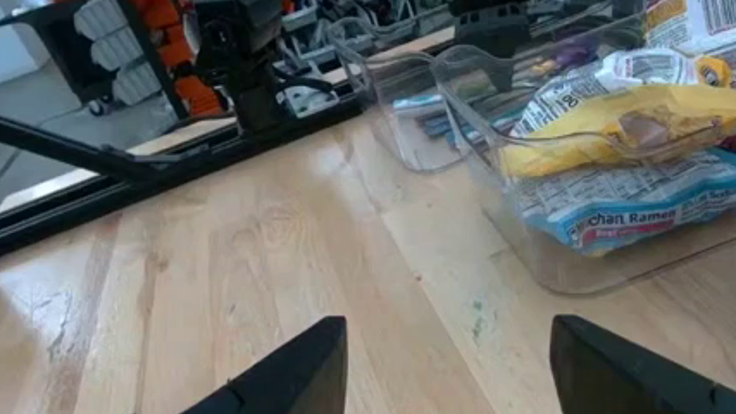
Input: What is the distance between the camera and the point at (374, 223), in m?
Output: about 0.429 meters
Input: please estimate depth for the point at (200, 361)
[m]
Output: about 0.355 meters
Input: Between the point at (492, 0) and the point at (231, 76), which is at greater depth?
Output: the point at (231, 76)
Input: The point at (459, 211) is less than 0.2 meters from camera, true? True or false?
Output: false
